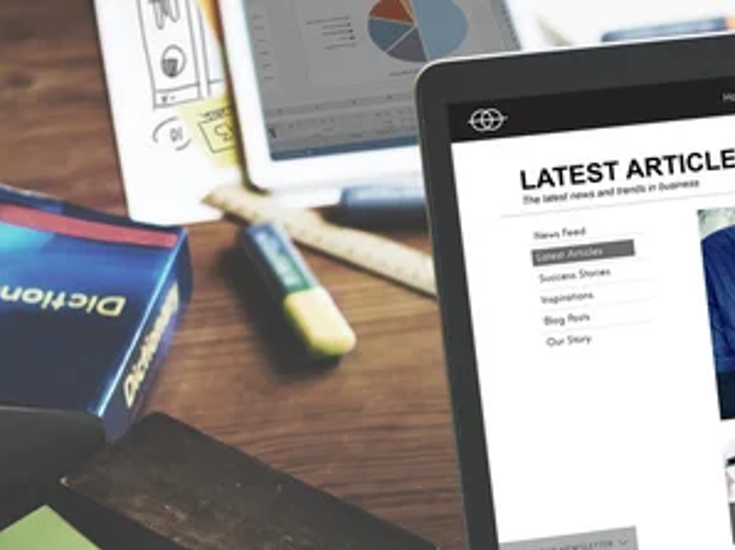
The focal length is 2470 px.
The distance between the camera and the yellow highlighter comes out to 1.23 meters.
